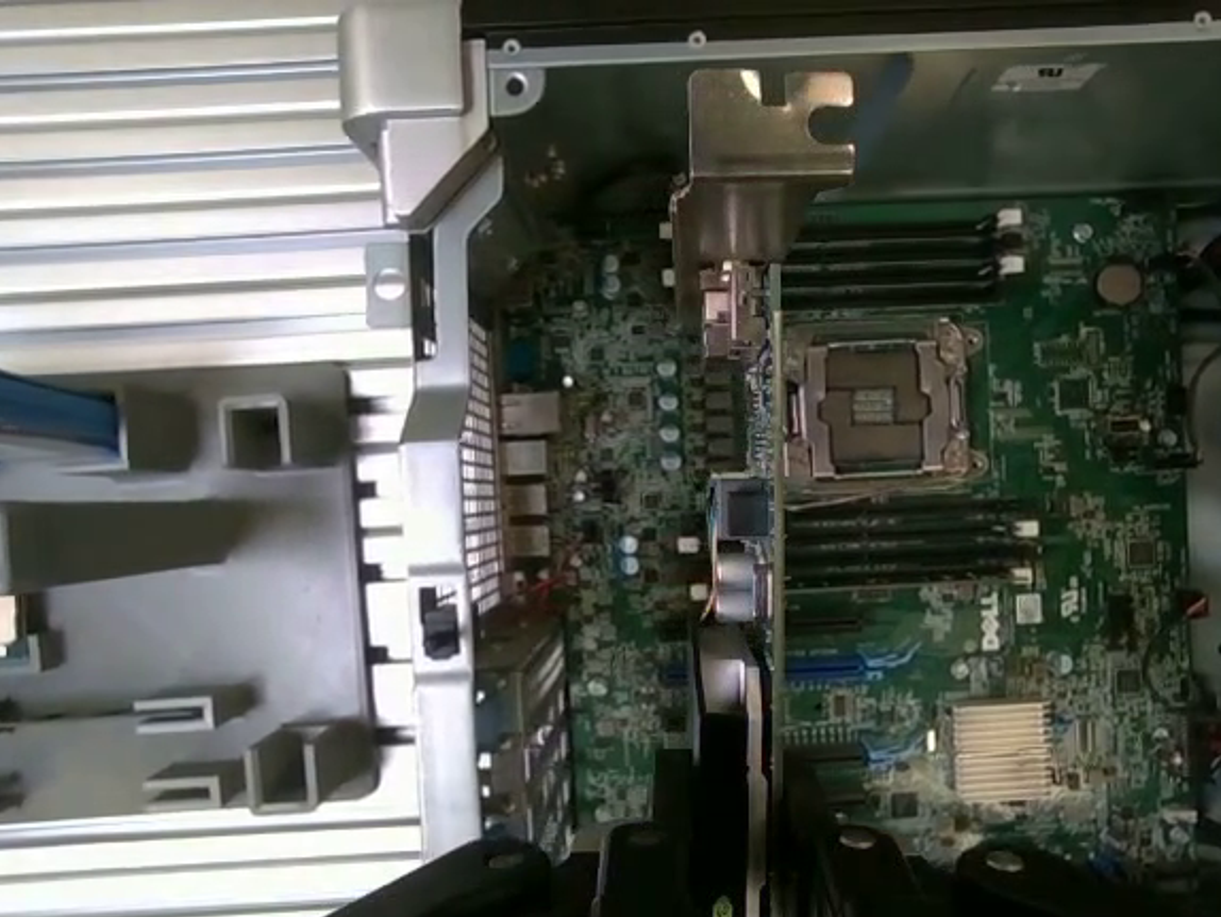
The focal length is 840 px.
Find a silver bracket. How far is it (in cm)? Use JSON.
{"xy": [760, 169], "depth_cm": 13.5}
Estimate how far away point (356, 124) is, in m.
0.231
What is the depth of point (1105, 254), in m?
0.376
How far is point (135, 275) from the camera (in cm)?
39.3
